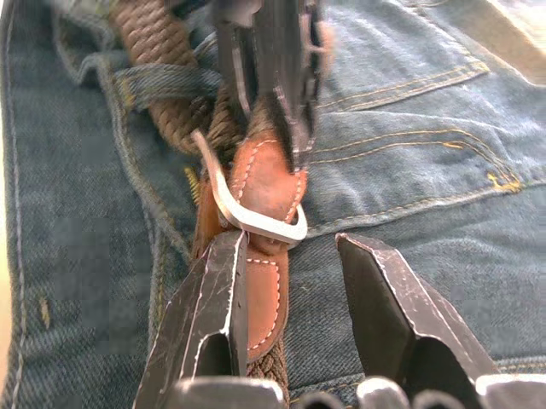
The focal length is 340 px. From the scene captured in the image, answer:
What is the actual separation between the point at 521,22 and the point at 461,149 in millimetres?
180

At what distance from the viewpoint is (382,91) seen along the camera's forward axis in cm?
18.3

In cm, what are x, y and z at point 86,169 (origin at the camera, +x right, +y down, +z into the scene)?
(-7.1, -1.3, 12.6)

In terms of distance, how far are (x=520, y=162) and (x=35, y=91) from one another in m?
0.233

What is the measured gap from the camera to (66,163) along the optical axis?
126 mm

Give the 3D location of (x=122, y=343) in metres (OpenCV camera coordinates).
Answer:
(-0.046, 0.043, 0.102)

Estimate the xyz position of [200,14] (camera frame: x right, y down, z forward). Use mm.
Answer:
(-32, -83, 146)

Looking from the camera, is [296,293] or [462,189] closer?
[296,293]

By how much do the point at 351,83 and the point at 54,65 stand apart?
5.63 inches

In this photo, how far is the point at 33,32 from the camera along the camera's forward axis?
14.7cm

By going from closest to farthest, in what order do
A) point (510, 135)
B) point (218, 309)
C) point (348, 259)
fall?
point (218, 309)
point (348, 259)
point (510, 135)

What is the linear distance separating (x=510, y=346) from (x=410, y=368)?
9.6 cm

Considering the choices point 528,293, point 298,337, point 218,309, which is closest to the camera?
point 218,309

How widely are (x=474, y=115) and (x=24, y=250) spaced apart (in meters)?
0.220

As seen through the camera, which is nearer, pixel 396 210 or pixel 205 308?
pixel 205 308

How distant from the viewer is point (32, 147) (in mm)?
125

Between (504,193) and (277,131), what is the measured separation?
0.417 feet

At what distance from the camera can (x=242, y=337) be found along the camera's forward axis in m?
0.070

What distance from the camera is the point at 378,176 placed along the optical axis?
147mm

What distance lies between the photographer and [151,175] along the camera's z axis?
0.422 feet

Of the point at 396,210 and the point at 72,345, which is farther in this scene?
the point at 396,210

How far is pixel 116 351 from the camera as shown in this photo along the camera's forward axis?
100 mm

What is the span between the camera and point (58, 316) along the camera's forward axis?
10.0 cm
